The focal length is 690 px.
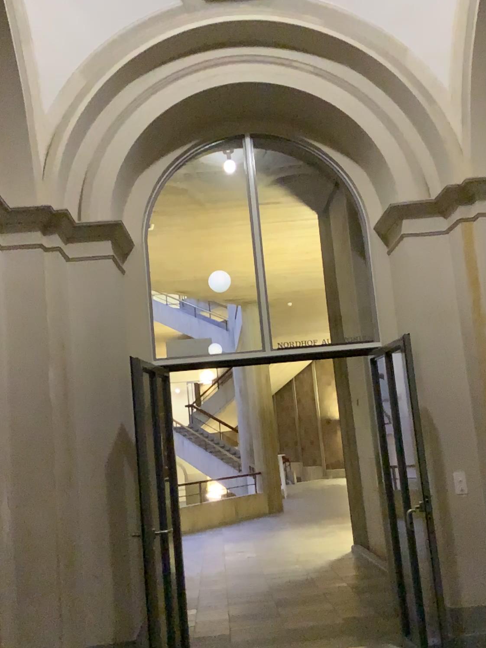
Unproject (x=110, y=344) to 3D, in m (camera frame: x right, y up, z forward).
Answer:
(-0.94, -0.14, 4.90)

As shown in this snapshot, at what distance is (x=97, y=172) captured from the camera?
4766 mm

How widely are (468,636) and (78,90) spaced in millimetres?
4380

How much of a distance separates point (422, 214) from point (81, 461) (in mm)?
2858

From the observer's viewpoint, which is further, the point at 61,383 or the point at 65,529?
the point at 61,383

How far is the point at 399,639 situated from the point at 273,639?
895 mm

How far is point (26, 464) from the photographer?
4171mm

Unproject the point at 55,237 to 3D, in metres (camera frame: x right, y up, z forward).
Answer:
(-1.24, 0.57, 4.61)

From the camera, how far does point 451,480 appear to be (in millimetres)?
4668

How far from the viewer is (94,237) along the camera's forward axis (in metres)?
4.85

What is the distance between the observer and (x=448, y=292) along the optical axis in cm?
476

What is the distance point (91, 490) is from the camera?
443cm

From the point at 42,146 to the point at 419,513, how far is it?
345 centimetres

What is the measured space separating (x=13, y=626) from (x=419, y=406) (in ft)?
9.45

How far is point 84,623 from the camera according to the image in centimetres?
419

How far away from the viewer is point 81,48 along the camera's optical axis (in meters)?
4.60

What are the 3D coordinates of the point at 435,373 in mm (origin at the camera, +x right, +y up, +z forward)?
(1348, -347, 4813)

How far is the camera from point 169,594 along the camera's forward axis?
4473 mm

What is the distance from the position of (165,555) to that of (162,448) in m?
0.70
